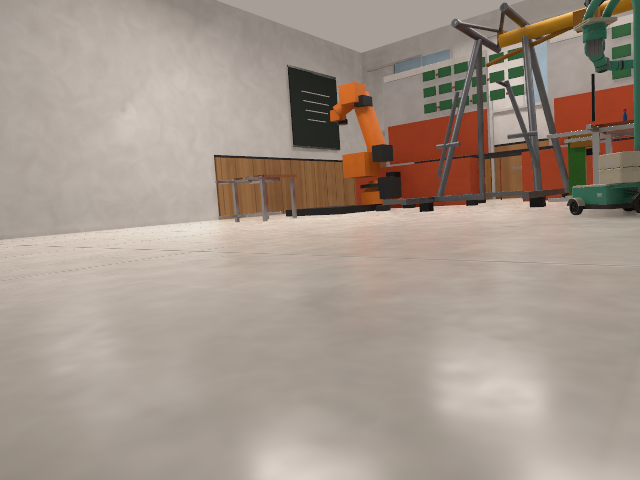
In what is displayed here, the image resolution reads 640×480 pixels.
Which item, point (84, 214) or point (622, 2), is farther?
point (84, 214)

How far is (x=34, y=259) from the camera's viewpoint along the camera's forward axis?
2.718 m

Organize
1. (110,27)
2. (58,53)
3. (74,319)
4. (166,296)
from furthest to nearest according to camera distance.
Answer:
(110,27) > (58,53) > (166,296) > (74,319)

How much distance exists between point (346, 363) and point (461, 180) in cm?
780.4

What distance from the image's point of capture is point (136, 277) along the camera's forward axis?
165.6cm

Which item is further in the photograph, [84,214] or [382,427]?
[84,214]

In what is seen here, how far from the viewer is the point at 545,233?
87.75 inches

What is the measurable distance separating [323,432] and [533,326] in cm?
46.8

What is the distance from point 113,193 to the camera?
7489mm

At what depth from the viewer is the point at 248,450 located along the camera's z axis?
0.432 m

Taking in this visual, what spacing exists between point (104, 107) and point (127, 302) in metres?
7.258

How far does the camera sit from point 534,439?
418 mm

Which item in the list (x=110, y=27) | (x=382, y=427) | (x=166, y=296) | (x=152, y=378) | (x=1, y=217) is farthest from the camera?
(x=110, y=27)

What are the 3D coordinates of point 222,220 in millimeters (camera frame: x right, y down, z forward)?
(-1828, -366, 8433)

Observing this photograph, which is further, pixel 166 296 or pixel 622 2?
pixel 622 2

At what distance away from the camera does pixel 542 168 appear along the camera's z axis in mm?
7269

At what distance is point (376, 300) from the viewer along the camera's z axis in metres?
1.025

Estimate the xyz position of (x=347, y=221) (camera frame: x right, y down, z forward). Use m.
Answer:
(0.294, -0.198, 4.805)

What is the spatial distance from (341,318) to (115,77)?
799.7 cm

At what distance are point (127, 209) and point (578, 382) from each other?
8.023 metres

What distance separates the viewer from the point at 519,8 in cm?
1015.9

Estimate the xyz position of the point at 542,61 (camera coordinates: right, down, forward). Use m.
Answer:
(4.920, -3.947, 9.946)

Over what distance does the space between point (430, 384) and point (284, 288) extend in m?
0.732
